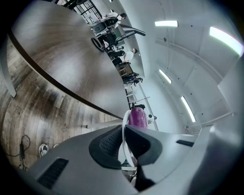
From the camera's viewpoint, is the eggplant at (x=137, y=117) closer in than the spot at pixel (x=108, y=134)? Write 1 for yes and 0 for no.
0
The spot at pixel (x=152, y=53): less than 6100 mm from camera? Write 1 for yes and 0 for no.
1
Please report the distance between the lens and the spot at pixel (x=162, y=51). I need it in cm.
about 252.5 cm
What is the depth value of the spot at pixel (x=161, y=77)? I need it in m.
about 3.934 m
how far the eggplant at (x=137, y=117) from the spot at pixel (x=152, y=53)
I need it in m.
about 4.893 m
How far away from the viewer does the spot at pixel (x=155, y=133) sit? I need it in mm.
about 66 mm
